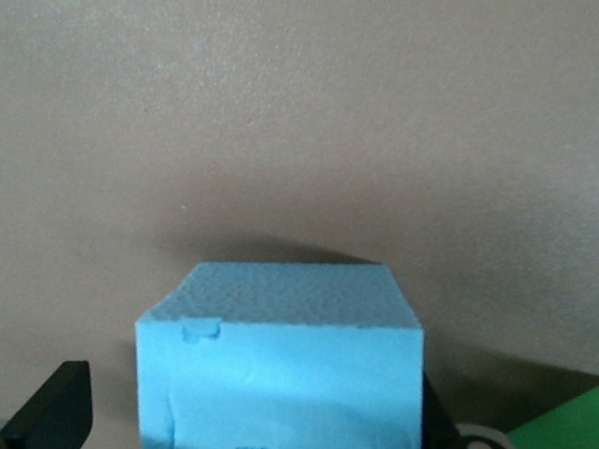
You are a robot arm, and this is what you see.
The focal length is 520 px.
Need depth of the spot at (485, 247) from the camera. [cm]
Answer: About 16.0 centimeters.
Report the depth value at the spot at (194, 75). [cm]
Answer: The depth is 15.4 centimeters.
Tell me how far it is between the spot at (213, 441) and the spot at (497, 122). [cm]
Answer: I get 11.7 centimeters.
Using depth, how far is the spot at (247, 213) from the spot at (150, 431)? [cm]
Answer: The distance is about 7.2 centimeters.
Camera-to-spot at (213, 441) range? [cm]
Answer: 10.7 centimeters.
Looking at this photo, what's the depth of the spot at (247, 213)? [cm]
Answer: 16.0 centimeters.
